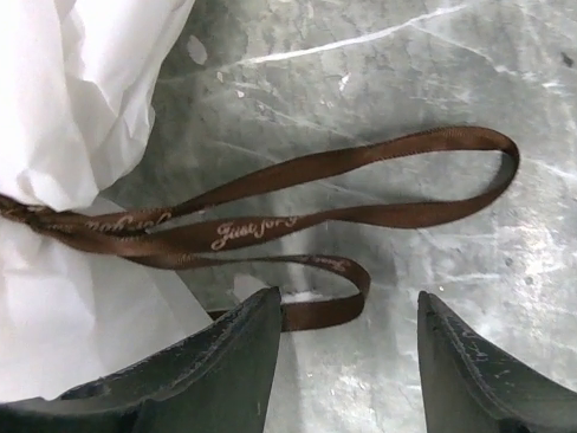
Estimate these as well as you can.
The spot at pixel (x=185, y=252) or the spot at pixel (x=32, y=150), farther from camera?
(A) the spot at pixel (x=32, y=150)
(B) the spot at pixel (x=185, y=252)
B
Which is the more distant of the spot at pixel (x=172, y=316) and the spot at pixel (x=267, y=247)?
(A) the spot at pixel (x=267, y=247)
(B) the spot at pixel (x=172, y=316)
A
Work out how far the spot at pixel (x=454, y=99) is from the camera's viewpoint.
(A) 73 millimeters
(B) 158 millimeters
B
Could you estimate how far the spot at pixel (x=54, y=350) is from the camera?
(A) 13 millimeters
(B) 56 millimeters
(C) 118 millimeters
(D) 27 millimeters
C
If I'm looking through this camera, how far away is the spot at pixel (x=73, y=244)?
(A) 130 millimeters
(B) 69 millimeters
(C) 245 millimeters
A
